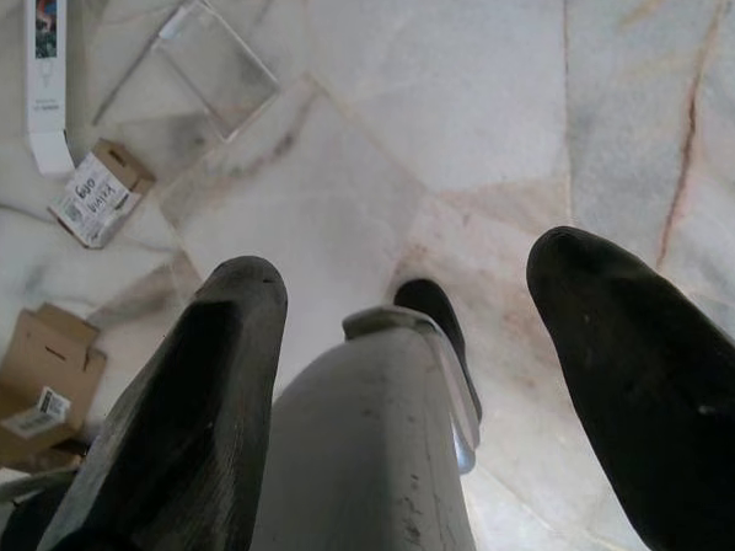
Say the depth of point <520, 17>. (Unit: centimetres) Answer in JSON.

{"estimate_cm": 56.8}

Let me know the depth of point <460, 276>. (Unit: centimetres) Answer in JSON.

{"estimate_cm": 59.5}

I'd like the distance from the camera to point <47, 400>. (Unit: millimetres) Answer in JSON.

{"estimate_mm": 706}

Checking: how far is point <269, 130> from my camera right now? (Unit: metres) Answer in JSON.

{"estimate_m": 0.630}

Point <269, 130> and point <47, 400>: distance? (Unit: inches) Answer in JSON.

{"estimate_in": 19.7}

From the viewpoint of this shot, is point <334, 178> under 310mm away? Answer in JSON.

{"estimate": false}

